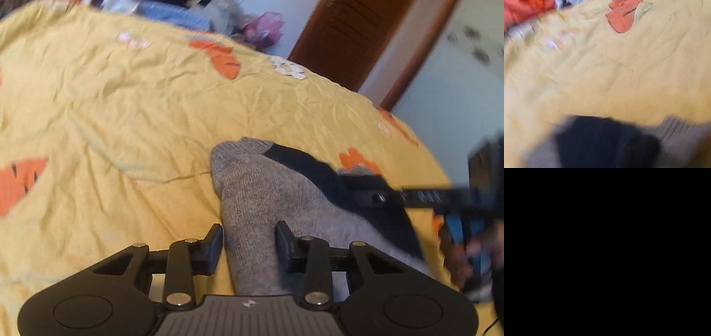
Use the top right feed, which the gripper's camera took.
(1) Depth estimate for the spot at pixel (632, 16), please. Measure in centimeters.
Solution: approximately 38.1 cm
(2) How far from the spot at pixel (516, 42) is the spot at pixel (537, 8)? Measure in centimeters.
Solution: approximately 23.7 cm
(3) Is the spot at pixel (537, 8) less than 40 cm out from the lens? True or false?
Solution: false
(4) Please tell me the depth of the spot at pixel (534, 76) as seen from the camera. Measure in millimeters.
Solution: approximately 466 mm
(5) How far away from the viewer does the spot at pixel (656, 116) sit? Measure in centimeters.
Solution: approximately 21.7 cm
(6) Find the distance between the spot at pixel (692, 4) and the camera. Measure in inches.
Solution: approximately 12.0 in
